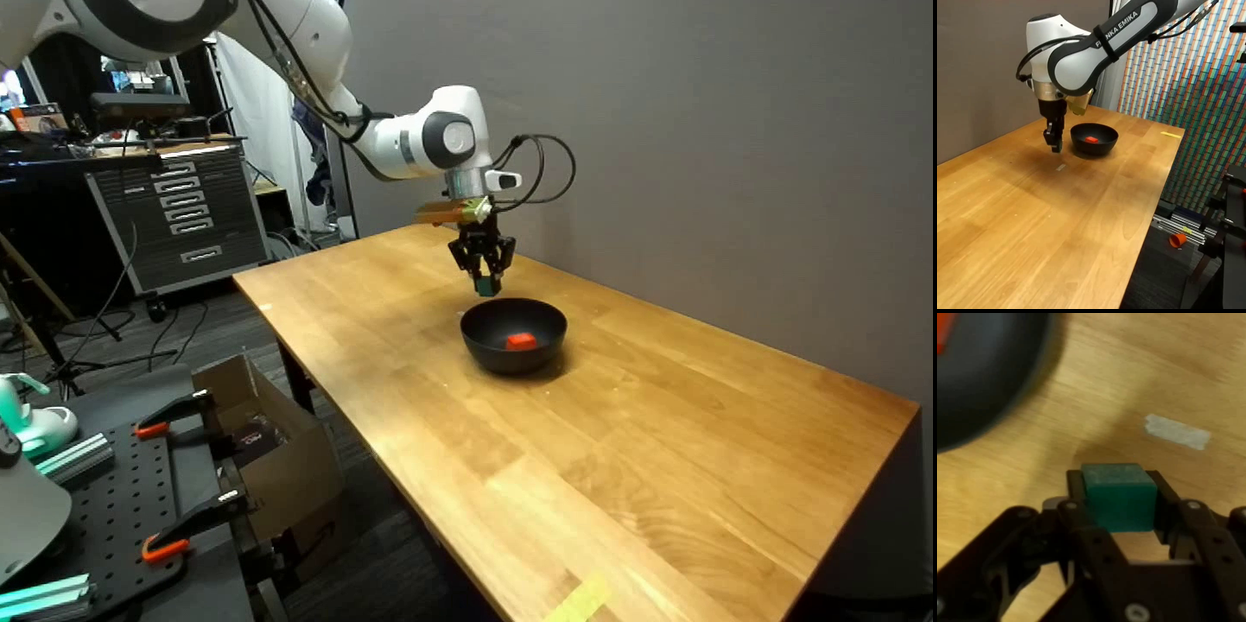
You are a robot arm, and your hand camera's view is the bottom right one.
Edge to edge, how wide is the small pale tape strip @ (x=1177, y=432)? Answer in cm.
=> about 1.3 cm
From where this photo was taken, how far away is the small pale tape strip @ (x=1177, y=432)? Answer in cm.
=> about 20.2 cm
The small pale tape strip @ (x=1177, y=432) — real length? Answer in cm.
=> about 4.2 cm
